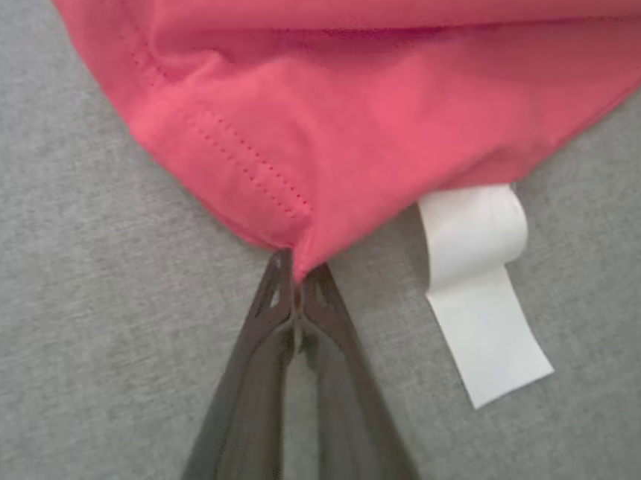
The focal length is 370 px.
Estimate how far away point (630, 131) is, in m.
0.12
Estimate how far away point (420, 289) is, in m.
0.10
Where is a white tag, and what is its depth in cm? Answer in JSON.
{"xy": [476, 279], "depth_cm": 10.6}
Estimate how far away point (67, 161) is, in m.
0.11
